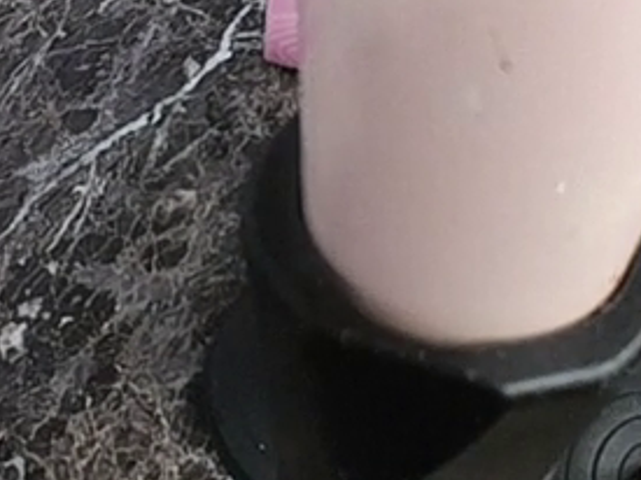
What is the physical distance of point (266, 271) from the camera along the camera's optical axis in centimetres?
7.0

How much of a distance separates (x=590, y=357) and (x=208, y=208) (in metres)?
0.276

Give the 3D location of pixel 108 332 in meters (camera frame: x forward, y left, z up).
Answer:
(0.299, 0.081, -0.036)

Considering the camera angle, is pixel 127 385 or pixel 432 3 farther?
pixel 127 385

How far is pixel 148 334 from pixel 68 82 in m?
0.140

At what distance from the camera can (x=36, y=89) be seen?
36.2cm

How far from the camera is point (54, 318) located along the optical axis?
11.82 inches

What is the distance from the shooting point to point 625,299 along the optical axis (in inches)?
2.66

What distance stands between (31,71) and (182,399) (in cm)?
18.6

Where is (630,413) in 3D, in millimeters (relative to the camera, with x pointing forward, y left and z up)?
(273, -113, -63)

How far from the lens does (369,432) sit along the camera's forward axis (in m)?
0.069

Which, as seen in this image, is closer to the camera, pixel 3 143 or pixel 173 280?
pixel 173 280

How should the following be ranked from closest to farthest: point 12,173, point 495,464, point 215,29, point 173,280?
point 495,464
point 173,280
point 12,173
point 215,29

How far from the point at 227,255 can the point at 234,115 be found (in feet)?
0.241

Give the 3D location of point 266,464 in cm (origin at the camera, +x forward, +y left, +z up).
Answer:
(26.3, 1.8, -7.6)

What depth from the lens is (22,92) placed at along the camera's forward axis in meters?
0.361

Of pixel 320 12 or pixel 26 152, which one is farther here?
pixel 26 152

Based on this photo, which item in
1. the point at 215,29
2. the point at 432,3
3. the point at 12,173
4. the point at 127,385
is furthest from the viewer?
the point at 215,29

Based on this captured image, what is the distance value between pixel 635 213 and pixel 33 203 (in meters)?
0.307

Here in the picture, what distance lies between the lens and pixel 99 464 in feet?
0.889

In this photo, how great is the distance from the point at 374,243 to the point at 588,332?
2.1cm

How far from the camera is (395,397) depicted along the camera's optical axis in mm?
66

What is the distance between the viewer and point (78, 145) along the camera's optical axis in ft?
1.131
